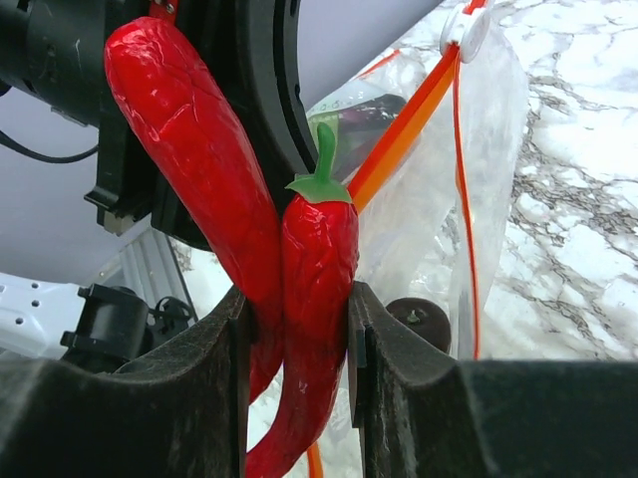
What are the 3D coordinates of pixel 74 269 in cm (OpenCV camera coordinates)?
(-41.3, 4.8, 65.2)

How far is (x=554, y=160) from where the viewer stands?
391 mm

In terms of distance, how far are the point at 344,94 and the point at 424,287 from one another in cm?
27.7

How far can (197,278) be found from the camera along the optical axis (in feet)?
1.786

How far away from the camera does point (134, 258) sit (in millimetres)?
641

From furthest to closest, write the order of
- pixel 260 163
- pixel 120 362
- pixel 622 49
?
pixel 622 49 > pixel 120 362 > pixel 260 163

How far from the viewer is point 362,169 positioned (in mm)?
154

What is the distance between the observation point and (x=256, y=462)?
161mm

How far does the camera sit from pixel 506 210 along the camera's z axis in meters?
0.385

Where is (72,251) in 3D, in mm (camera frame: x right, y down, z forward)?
(-404, 17, 632)

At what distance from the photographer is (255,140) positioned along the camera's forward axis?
137 mm

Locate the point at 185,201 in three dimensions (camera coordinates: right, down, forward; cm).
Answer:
(-3.7, -1.1, 10.7)

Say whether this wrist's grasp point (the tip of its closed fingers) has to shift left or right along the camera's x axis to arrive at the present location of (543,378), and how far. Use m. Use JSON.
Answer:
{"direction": "right", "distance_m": 0.026}

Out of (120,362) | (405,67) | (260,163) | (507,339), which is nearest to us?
(260,163)

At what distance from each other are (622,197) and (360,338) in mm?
361

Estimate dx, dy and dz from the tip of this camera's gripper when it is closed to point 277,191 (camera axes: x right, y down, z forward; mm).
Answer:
(-10, -37, 2)

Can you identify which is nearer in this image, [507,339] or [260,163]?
[260,163]

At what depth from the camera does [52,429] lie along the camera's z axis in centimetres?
3.6

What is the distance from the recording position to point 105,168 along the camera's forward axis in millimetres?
134

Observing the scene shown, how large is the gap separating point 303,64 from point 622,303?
1.738 feet

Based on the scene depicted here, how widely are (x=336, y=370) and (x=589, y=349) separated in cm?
25.8

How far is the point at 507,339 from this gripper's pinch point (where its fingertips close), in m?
0.247

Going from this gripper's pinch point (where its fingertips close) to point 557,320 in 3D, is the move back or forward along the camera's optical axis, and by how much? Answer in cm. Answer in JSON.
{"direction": "forward", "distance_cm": 16.6}

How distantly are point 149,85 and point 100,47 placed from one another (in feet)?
0.162

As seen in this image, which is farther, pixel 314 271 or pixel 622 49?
pixel 622 49

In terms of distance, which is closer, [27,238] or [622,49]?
[622,49]
